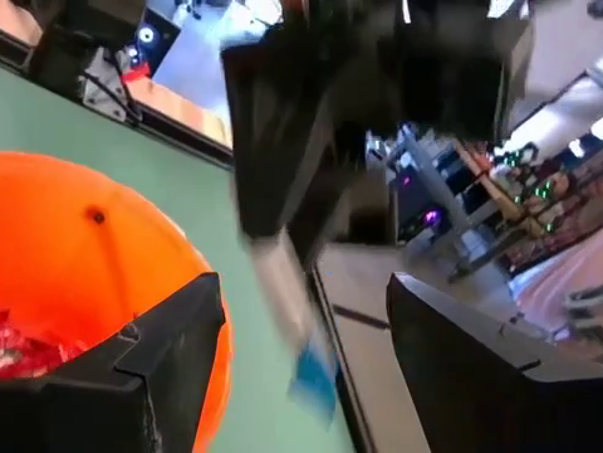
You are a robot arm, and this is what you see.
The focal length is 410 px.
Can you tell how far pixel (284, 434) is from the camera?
0.38 meters.
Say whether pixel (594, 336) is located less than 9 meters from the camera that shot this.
Yes.
